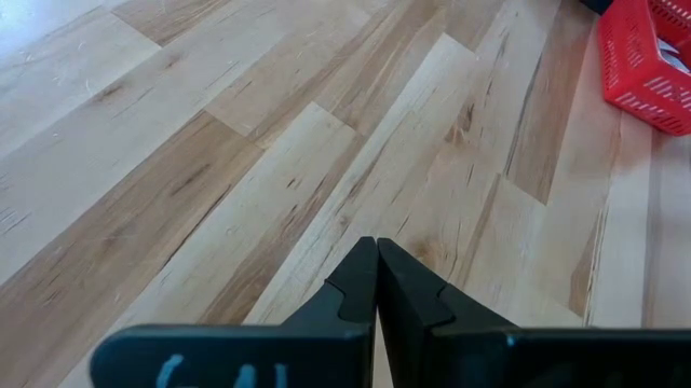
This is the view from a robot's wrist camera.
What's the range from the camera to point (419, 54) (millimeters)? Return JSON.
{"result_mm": 279}
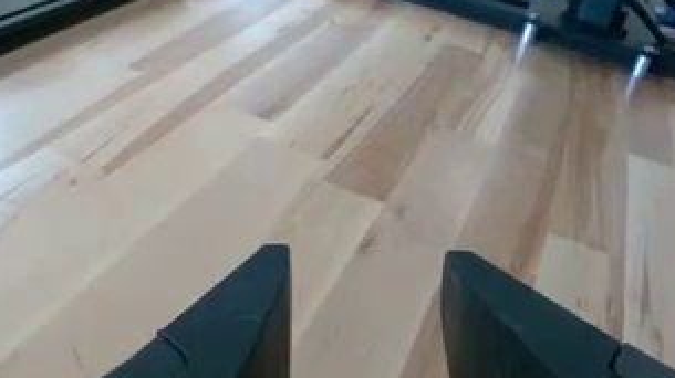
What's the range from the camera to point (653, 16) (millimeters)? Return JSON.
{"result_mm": 681}
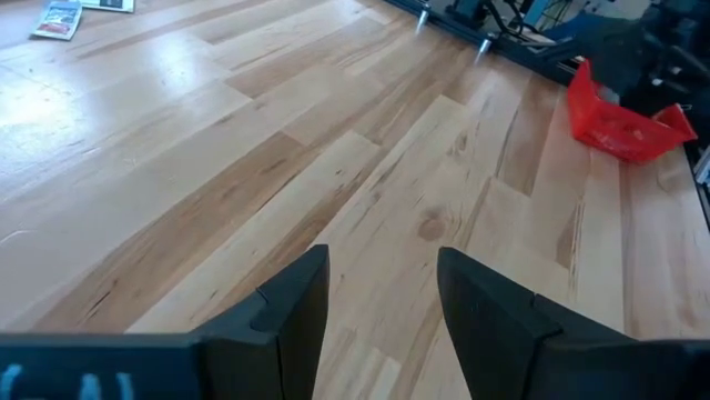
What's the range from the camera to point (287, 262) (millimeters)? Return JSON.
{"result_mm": 232}
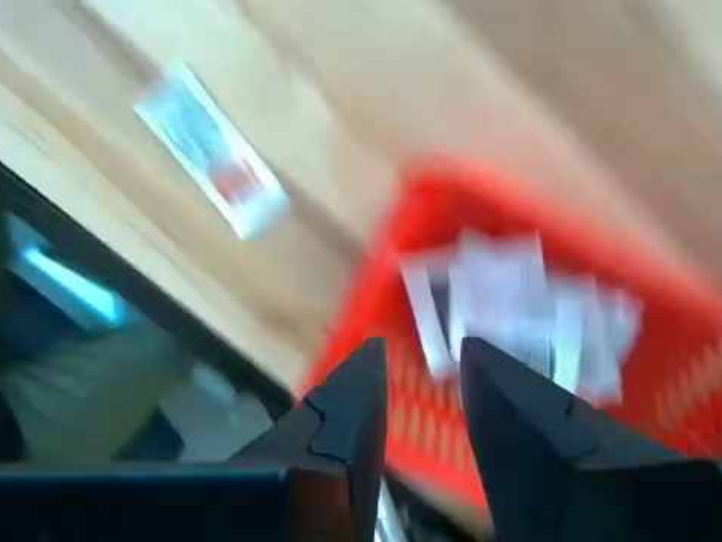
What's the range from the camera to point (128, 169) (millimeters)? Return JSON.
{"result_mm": 224}
